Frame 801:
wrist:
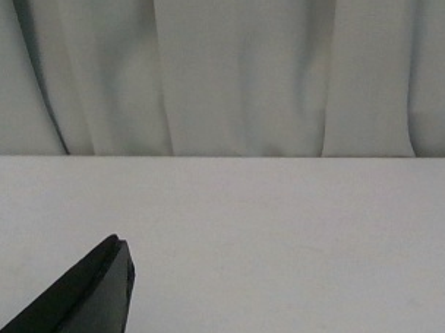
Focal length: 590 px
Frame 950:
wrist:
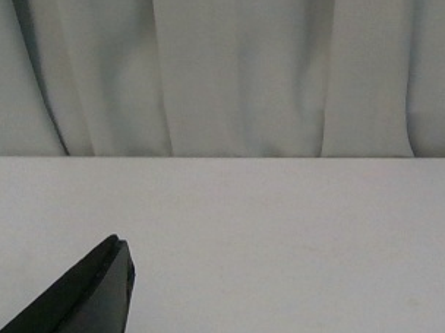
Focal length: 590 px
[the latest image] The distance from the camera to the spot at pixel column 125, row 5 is 46.8 cm.
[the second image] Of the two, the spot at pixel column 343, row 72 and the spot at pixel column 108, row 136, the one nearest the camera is the spot at pixel column 343, row 72.
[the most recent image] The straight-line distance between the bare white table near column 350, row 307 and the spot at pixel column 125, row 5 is 28.9 cm.
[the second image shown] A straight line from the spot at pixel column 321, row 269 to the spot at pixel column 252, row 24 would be 19.7 cm long.
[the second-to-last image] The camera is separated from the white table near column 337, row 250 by 46.0 cm.
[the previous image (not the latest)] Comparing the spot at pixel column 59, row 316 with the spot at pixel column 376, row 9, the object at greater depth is the spot at pixel column 376, row 9.
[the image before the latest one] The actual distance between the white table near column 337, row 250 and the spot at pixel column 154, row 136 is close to 20.7 cm.
